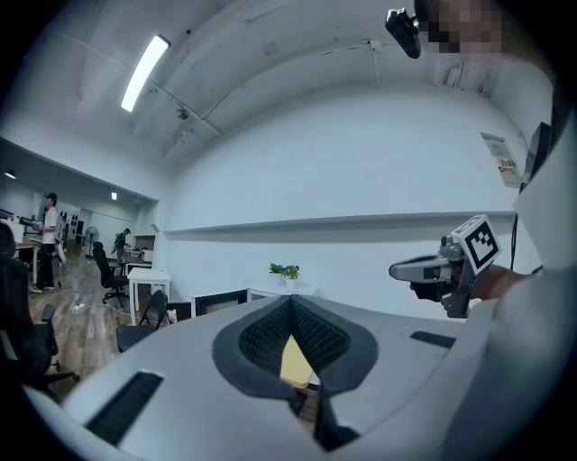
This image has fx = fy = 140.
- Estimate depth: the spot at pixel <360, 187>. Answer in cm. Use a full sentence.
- Along the camera's viewing axis, the spot at pixel <360, 187> is 84.8 centimeters out.
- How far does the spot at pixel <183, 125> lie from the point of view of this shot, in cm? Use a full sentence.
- From where the picture was taken, the spot at pixel <183, 125> is about 159.0 centimeters away.
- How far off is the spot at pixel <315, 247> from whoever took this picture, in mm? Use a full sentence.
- The camera sees the spot at pixel <315, 247> at a depth of 1061 millimeters.
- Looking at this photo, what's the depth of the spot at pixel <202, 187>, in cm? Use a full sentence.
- The spot at pixel <202, 187> lies at roughly 166.3 centimeters from the camera.
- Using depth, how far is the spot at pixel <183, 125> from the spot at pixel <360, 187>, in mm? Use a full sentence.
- Measured point to point, the spot at pixel <183, 125> and the spot at pixel <360, 187> are 2807 millimeters apart.
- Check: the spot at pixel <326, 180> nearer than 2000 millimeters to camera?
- Yes
